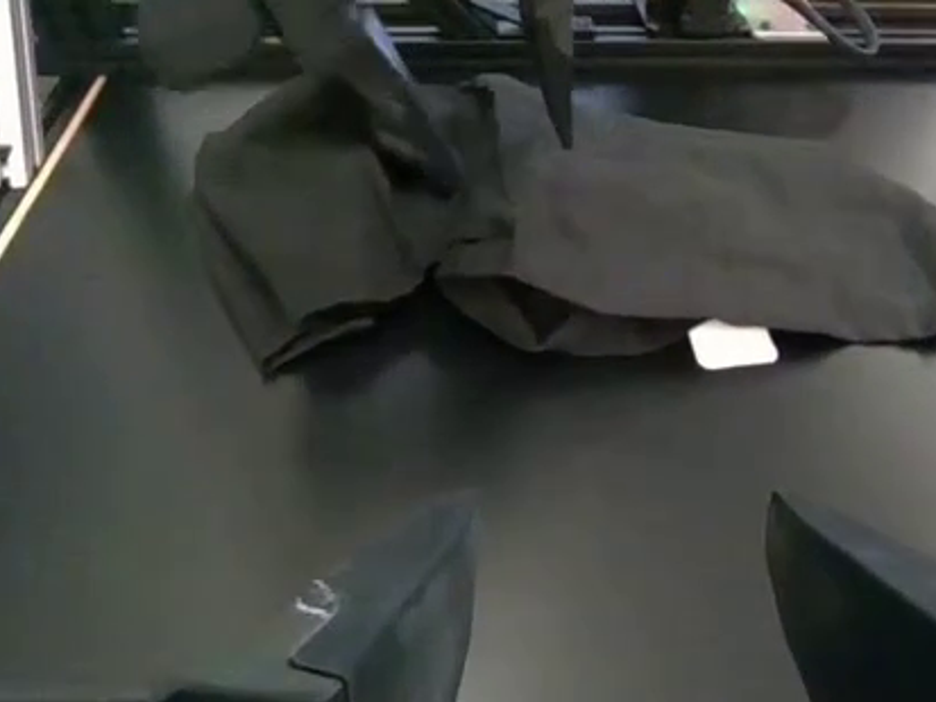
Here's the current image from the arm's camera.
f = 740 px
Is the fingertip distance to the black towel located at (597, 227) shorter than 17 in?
yes
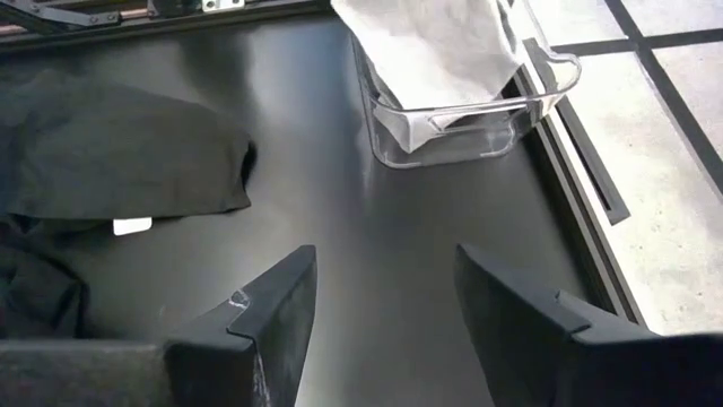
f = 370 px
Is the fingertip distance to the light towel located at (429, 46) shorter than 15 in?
yes
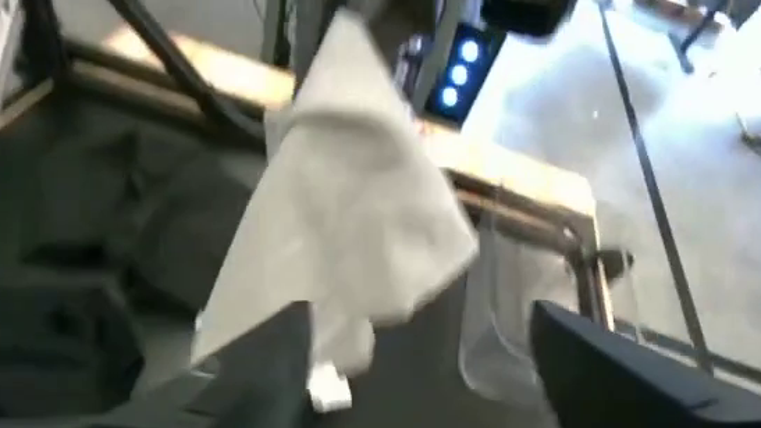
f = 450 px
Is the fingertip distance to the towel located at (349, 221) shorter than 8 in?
yes
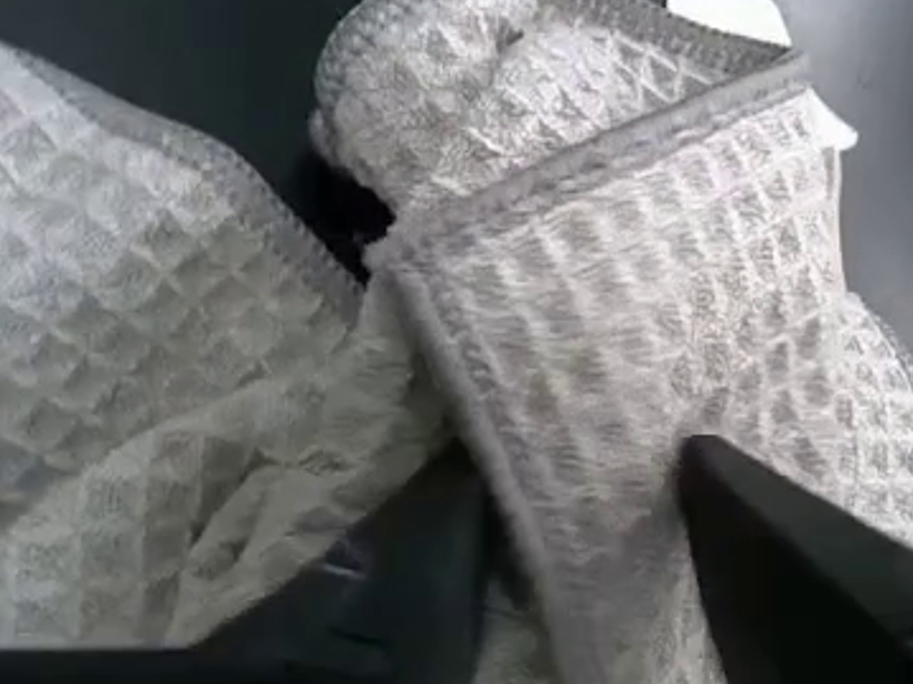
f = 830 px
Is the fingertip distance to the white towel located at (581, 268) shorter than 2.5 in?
yes
